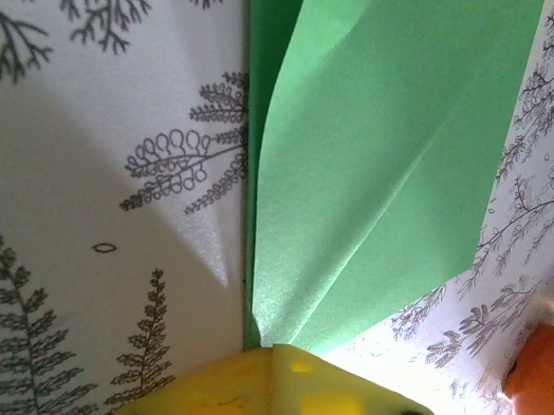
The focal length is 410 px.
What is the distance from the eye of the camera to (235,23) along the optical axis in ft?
0.195

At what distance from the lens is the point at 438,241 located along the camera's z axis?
12.3 cm

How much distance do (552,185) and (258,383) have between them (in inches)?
6.32

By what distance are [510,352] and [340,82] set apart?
225mm

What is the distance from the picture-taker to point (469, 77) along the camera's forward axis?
102mm

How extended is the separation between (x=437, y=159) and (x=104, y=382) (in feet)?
0.296

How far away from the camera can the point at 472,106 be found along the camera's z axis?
10.8 centimetres

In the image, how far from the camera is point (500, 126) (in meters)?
0.123

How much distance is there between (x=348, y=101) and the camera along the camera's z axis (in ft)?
0.256

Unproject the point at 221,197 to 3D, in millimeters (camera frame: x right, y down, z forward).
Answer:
(-9, -2, 69)

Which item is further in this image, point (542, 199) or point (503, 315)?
point (503, 315)

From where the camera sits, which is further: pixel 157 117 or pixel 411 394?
pixel 411 394

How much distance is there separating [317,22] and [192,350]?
2.45 inches

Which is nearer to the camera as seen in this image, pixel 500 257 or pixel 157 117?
pixel 157 117

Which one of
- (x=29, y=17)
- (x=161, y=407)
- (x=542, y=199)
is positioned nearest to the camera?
(x=29, y=17)

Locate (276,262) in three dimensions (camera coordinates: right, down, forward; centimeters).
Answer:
(0.0, 1.1, 8.1)

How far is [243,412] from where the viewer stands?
65 millimetres

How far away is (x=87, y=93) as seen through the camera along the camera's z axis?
0.164 ft

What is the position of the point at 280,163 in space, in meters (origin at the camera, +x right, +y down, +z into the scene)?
(0.001, -0.008, 0.073)

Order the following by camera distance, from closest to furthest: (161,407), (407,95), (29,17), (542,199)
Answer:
(29,17), (161,407), (407,95), (542,199)

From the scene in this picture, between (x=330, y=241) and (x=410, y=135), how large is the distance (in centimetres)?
3.0

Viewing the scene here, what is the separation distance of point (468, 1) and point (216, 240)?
0.075 meters

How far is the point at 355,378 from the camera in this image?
0.242 ft
